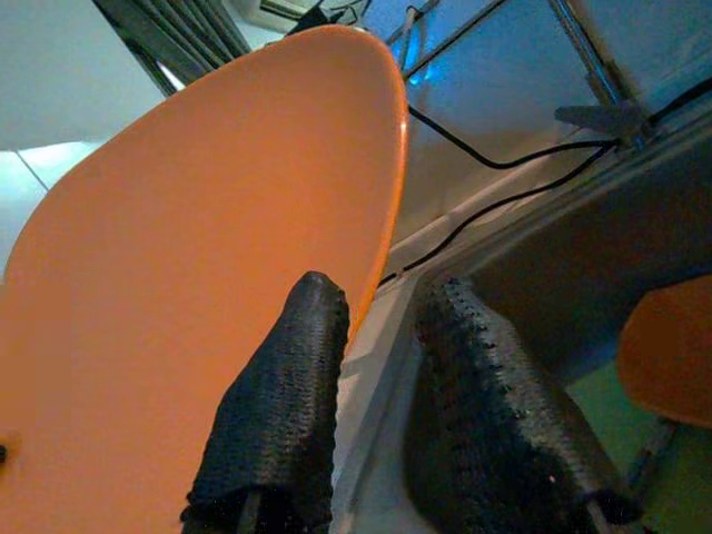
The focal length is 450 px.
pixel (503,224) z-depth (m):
0.52
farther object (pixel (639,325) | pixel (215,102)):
pixel (639,325)
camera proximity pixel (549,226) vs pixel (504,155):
pixel (549,226)
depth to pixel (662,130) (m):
0.43
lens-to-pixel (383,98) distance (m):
0.16
